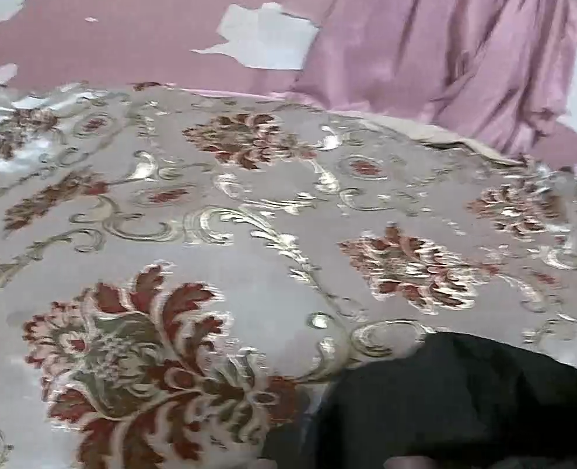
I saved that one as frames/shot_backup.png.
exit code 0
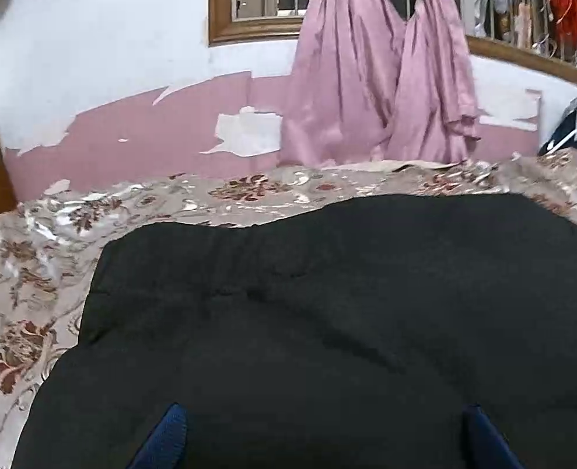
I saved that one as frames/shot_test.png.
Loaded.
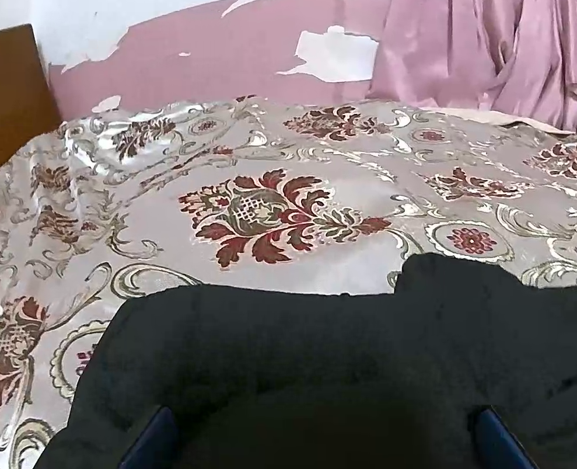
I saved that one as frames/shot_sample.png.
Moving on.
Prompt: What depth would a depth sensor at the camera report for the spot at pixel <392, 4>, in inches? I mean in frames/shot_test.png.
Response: 41.9 in.

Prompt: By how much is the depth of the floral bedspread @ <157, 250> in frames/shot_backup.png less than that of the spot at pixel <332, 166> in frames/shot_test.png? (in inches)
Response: 36.2 in.

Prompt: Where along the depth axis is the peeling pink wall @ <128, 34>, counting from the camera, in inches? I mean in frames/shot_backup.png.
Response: 28.3 in.

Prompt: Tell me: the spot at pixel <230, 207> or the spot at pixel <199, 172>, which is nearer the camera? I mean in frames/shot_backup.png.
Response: The spot at pixel <230, 207>.

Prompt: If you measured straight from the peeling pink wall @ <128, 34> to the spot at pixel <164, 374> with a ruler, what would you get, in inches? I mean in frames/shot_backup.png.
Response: 33.1 in.

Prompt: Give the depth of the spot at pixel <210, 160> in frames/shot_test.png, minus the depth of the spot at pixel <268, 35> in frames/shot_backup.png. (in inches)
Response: 17.4 in.

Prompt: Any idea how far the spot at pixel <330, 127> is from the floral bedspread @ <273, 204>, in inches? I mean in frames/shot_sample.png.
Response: 14.3 in.

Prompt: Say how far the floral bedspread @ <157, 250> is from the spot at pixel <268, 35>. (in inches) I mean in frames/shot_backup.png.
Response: 27.0 in.

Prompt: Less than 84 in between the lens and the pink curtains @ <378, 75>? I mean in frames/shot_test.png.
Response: Yes.

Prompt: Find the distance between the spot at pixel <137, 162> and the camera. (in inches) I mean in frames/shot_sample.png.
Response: 27.7 in.

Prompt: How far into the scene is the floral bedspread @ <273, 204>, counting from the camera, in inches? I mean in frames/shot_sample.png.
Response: 13.2 in.

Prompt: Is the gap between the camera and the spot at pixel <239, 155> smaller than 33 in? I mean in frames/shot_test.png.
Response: No.

